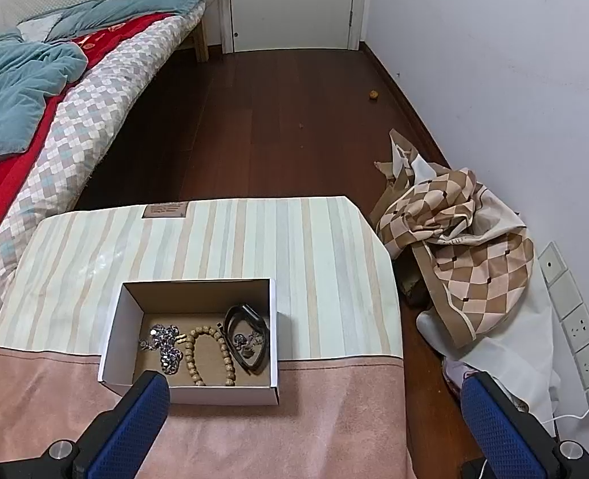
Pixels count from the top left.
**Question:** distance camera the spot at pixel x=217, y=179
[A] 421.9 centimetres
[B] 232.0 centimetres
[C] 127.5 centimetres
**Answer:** C

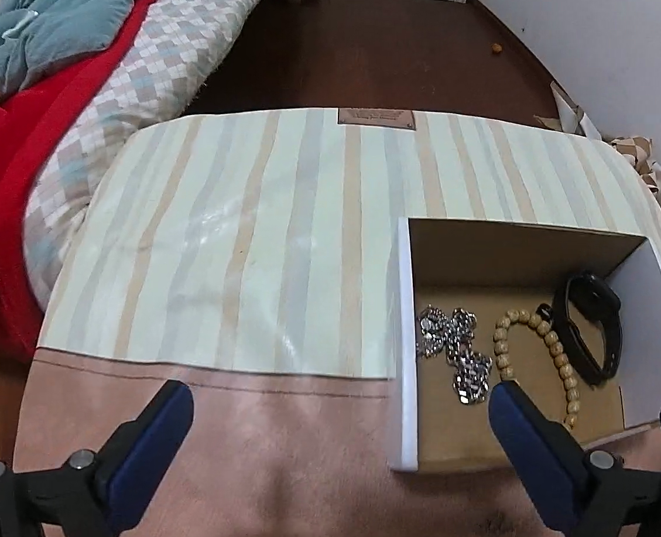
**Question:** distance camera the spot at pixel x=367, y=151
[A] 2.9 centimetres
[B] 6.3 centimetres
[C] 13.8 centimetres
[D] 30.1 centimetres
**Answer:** D

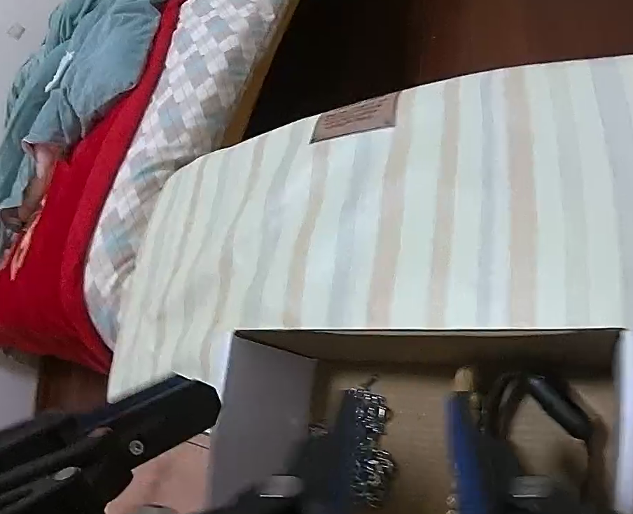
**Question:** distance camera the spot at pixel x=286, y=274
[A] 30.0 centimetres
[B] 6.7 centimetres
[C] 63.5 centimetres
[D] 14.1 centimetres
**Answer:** A

